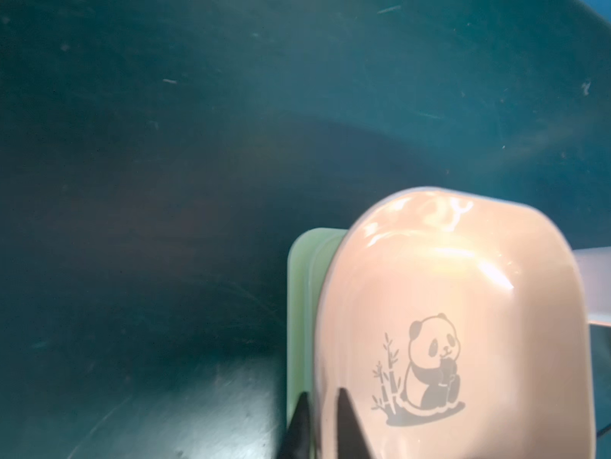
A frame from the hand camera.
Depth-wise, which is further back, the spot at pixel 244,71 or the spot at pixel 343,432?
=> the spot at pixel 244,71
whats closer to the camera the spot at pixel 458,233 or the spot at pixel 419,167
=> the spot at pixel 458,233
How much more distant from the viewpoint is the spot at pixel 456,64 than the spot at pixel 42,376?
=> roughly 0.099m
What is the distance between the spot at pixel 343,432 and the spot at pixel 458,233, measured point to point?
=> roughly 0.120m
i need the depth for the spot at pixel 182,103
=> roughly 0.137m
